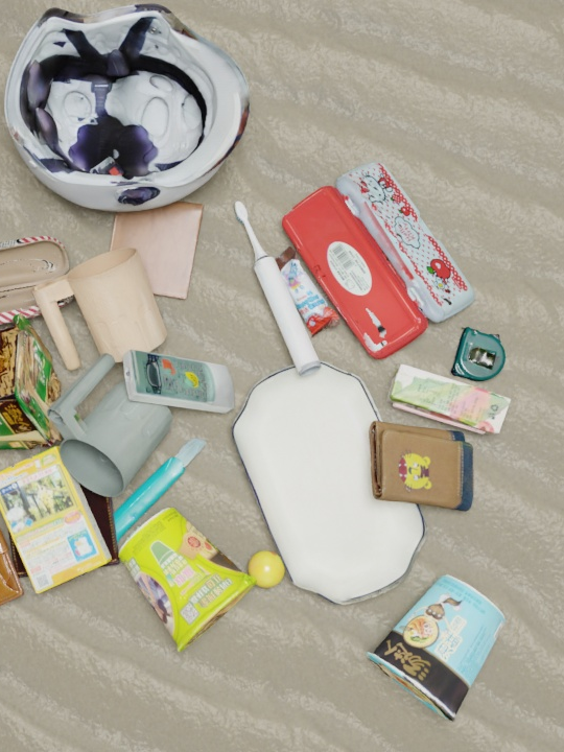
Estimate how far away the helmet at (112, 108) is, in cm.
106.2
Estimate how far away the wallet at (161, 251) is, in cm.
111.1
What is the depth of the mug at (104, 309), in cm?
105.5
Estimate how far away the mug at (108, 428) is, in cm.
102.7
